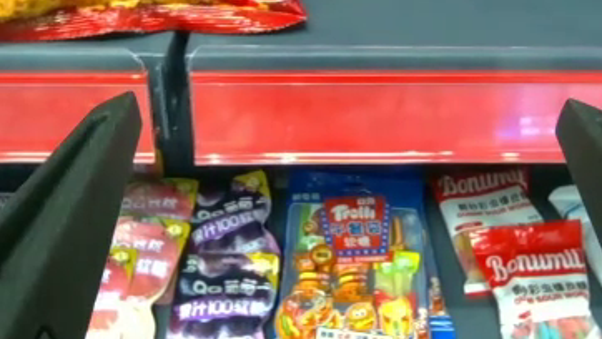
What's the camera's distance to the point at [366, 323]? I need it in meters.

Roughly 0.456 meters from the viewpoint.

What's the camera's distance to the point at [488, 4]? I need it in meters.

Roughly 0.219 meters from the viewpoint.

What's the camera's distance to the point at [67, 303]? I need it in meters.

Roughly 0.086 meters from the viewpoint.

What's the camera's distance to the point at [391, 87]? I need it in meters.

Roughly 0.191 meters from the viewpoint.

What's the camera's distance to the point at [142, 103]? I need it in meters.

Roughly 0.199 meters from the viewpoint.

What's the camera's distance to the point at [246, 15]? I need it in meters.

Roughly 0.202 meters from the viewpoint.

